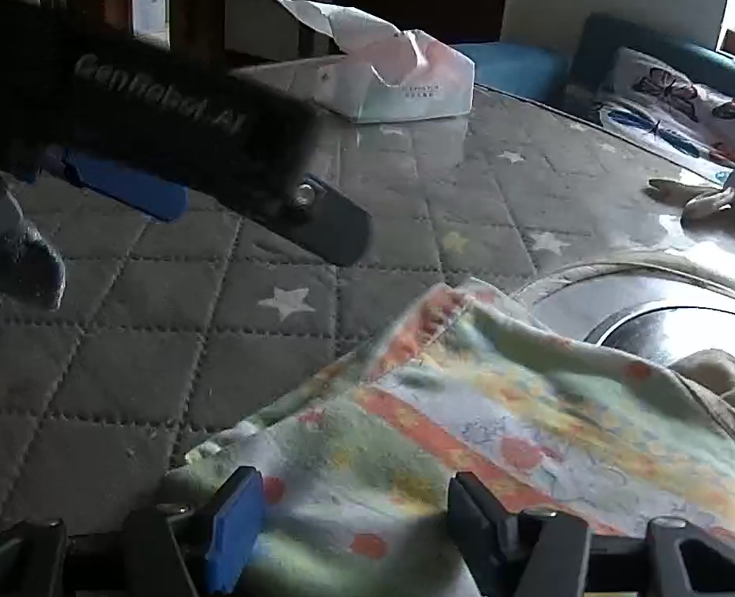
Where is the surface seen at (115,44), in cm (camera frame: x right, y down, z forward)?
(-4.8, -5.0, 9.8)

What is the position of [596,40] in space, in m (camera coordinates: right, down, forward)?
(0.724, -0.828, 1.644)

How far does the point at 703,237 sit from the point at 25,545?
440 mm

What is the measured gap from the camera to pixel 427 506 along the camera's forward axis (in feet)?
0.523

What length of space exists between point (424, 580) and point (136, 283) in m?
0.195

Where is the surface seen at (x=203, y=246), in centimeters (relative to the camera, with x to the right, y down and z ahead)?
(-8.4, -2.8, 29.5)

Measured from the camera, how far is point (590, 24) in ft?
5.422

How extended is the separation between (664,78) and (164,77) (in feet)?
5.771

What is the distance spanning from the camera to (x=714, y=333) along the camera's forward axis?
282 mm

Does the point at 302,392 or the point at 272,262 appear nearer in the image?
the point at 302,392

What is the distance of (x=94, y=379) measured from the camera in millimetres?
210

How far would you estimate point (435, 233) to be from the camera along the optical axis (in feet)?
1.086

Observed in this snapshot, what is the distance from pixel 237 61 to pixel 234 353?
10.678 ft

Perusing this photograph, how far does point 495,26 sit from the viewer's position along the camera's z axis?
207.1cm

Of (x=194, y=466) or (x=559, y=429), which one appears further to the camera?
(x=559, y=429)

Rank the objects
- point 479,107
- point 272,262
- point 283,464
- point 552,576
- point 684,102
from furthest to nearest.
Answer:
point 684,102, point 479,107, point 272,262, point 283,464, point 552,576

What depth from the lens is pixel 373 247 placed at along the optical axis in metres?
0.311

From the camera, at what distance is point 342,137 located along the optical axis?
0.446m

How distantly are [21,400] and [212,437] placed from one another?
0.082m

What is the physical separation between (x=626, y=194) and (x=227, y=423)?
1.182 ft

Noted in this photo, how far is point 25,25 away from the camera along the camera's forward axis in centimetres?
9.2

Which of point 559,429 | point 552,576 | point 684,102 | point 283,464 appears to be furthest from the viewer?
point 684,102

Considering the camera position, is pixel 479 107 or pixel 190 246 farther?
pixel 479 107
